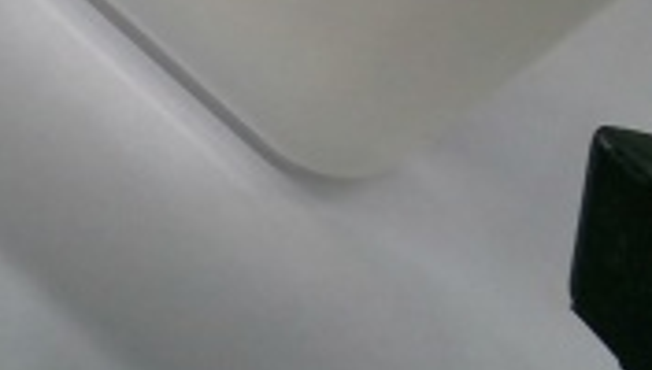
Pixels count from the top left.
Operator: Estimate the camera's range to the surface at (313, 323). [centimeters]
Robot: About 17 cm
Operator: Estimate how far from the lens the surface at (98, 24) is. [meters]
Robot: About 0.18 m
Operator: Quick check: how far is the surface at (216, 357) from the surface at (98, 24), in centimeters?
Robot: About 8 cm
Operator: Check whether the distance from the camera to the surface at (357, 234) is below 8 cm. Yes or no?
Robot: No
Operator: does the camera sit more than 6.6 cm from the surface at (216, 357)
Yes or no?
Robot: Yes
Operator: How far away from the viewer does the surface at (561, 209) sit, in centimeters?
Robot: About 22 cm
